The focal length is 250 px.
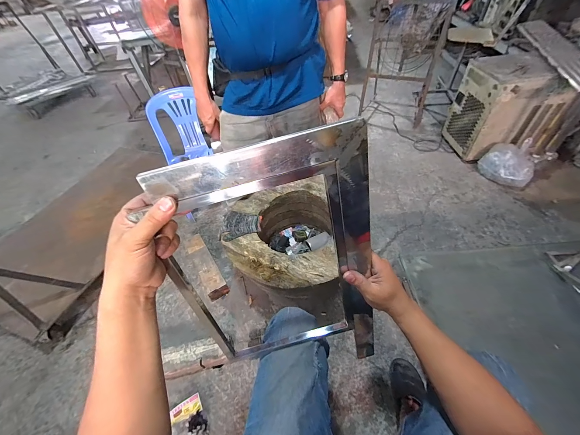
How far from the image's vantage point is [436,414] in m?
0.435

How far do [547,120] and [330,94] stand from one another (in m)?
1.265

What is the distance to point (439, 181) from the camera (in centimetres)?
154.1

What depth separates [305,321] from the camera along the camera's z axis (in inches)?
20.79

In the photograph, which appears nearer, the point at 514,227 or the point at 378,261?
the point at 378,261

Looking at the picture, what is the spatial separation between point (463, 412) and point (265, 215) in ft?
2.773

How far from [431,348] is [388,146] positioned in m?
1.675

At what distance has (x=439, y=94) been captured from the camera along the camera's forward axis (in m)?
2.202

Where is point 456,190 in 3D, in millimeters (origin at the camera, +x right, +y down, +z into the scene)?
(994, -160, 1485)

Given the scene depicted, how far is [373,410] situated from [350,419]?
8.6 centimetres

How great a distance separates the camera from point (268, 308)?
111.7 centimetres

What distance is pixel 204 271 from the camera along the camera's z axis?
1.177 metres

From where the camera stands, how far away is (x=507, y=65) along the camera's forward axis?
4.292 ft

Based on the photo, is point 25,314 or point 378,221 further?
point 378,221

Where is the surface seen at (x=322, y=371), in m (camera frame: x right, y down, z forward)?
(0.065, 0.301, 0.488)

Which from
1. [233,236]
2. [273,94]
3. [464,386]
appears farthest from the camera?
[233,236]

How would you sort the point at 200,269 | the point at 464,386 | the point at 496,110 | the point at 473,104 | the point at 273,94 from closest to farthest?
the point at 464,386 → the point at 273,94 → the point at 200,269 → the point at 496,110 → the point at 473,104

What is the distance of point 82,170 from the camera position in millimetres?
2005

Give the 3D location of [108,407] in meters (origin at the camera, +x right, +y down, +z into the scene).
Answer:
(-0.185, 0.193, 0.253)

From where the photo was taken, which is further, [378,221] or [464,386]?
[378,221]

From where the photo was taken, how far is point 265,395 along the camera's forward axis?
0.447 meters

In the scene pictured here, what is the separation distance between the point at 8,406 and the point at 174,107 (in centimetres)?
146.1

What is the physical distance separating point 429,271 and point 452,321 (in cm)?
17.8
